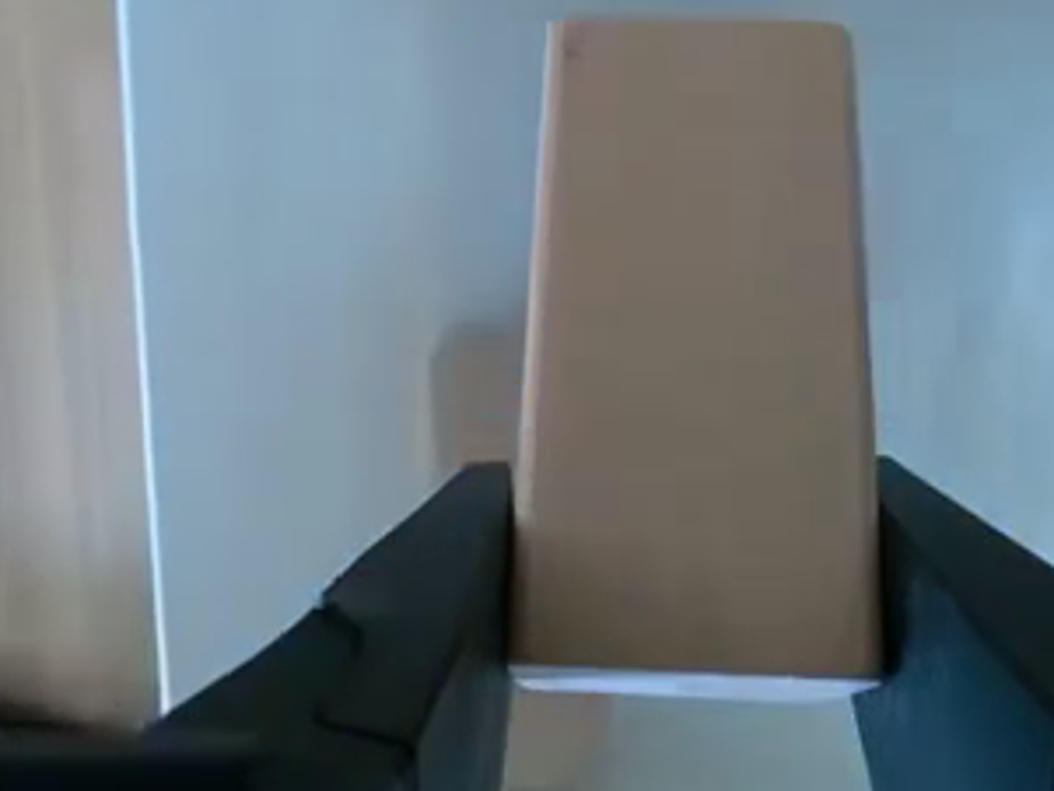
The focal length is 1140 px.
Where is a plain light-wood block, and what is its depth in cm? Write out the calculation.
Position in the image: (698, 407)
Edges: (527, 358), (866, 358)
Size in the image = 866 − 527 = 339 px
Real size ≈ 2.8 cm
Distance from the camera = focal length × real size ÷ size in the image = 1140 × 2.8 ÷ 339 = 9.4 cm
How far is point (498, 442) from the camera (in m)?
0.240
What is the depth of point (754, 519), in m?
0.090
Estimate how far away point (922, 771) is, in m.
0.080
